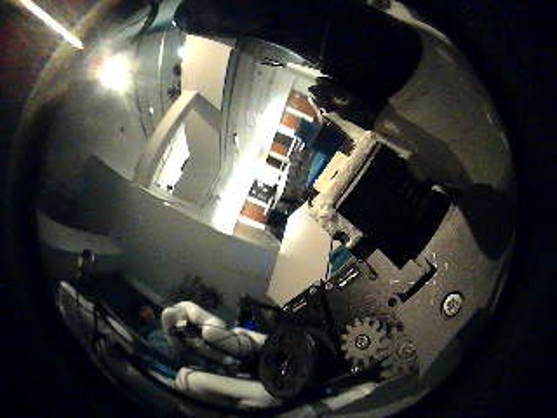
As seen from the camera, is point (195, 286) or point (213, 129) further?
point (213, 129)

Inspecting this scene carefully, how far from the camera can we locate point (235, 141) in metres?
4.445

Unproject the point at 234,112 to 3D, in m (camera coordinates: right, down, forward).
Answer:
(-1.280, -2.859, 3.356)

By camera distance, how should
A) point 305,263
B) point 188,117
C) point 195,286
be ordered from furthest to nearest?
point 188,117 > point 195,286 > point 305,263

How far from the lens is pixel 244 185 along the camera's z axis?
20.657 ft

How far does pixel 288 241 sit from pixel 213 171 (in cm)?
450.1

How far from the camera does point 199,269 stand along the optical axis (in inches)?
77.31

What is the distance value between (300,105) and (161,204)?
5.857 m

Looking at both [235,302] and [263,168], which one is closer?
[235,302]

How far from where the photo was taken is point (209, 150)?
12.709 feet

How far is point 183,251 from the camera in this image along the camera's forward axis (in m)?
1.959

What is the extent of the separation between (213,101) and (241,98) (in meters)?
0.970

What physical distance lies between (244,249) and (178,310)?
183.1 cm

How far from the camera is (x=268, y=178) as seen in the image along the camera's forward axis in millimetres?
6362

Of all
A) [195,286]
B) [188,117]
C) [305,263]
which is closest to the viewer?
[305,263]

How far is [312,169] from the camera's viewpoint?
2.302 m

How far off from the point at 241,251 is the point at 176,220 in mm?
1323

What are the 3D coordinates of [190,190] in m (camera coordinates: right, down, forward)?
(-3.303, -0.611, 4.516)

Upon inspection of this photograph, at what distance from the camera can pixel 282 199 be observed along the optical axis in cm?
268.5

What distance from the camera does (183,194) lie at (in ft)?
14.569

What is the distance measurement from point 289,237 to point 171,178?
5.692 meters

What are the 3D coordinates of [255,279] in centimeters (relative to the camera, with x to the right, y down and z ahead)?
(-37.9, 129.6, 214.6)

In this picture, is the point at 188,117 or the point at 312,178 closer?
the point at 312,178
